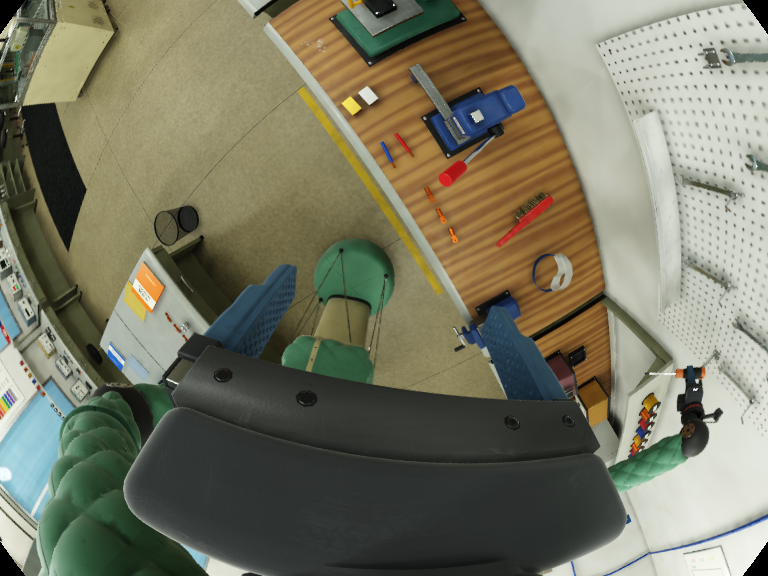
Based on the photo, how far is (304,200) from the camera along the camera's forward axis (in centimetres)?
170.1

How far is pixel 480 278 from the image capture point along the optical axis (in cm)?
104.1

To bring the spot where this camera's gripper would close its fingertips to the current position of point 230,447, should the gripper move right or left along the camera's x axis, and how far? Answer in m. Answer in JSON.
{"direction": "left", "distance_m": 0.034}

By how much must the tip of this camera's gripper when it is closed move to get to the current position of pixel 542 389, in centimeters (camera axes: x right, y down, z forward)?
(5.6, 3.2, -6.1)

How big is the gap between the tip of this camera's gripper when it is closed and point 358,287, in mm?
1582

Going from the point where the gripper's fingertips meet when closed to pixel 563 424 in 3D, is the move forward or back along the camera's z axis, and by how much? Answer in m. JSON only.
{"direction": "back", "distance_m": 0.093}

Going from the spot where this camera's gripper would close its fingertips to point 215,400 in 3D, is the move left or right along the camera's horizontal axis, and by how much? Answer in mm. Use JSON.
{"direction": "left", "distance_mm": 42}

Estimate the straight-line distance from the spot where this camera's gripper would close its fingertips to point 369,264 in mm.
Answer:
1514

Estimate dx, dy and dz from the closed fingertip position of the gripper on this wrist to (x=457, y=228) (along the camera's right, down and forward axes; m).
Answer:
(0.258, -0.221, 0.805)

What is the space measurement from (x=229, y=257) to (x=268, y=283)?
211.4cm

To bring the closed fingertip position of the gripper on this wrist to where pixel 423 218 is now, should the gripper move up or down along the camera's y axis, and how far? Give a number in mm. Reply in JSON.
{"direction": "up", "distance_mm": 252}

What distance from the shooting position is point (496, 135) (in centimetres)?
59.2

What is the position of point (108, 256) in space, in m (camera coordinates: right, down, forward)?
(-2.946, -0.337, 1.904)

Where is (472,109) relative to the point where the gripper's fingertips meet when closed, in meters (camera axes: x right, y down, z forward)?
(0.208, -0.438, 0.397)

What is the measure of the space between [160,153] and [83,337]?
282.1cm

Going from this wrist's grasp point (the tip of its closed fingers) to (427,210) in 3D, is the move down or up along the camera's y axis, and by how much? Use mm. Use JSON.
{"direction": "up", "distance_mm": 278}

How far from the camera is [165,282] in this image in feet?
3.608

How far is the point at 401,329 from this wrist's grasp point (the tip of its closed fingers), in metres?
1.997

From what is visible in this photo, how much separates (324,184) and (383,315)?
3.377 ft

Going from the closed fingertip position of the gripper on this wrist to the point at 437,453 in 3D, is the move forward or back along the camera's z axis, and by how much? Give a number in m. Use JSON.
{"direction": "back", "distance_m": 0.103}
